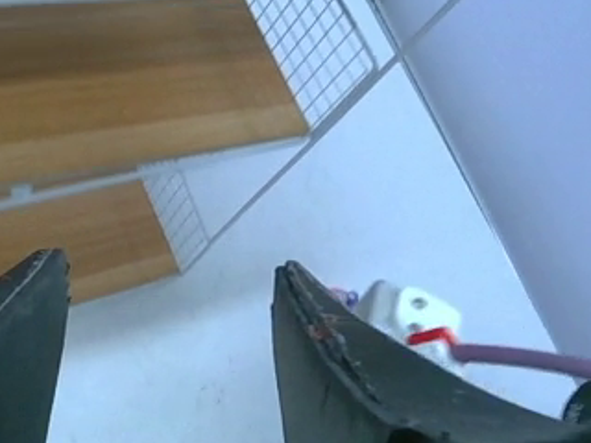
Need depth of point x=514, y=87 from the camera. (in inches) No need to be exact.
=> 36 in.
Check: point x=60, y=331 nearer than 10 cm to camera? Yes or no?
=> No.
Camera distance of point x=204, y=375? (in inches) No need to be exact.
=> 25 in.
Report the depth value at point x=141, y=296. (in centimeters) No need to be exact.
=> 64 cm.
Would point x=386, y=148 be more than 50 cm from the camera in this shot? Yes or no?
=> Yes.
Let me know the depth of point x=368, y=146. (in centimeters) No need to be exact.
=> 88 cm.
